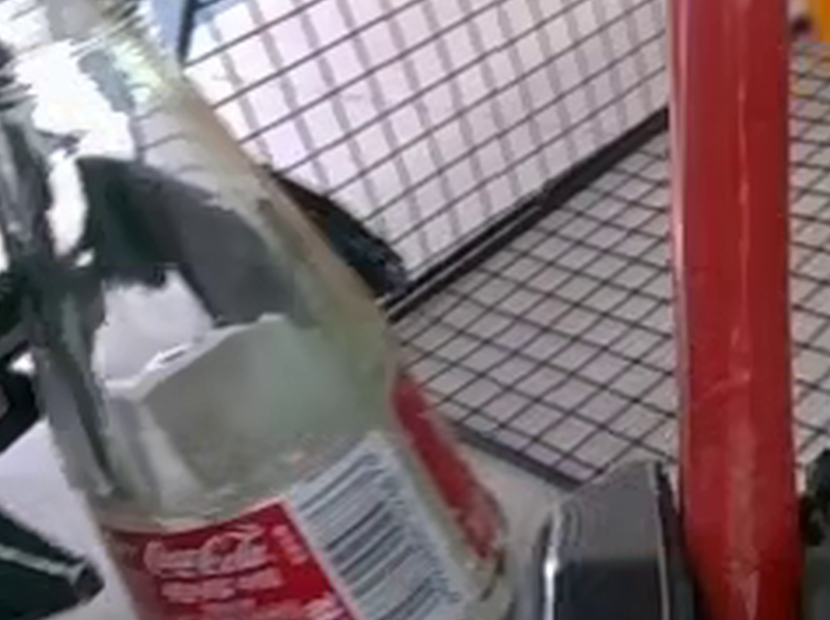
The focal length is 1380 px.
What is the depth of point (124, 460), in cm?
17.9
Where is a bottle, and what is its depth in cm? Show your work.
Pixel: (302, 534)
Opposite edges: (75, 479), (368, 300)
Size in pixels = √((368 - 75)² + (479 - 300)²) = 343 px
True size ≈ 4.6 cm
Distance from the camera = focal length · true size / size in pixels = 1380 · 4.6 / 343 = 18.5 cm
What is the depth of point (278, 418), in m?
0.182
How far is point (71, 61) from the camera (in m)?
0.172
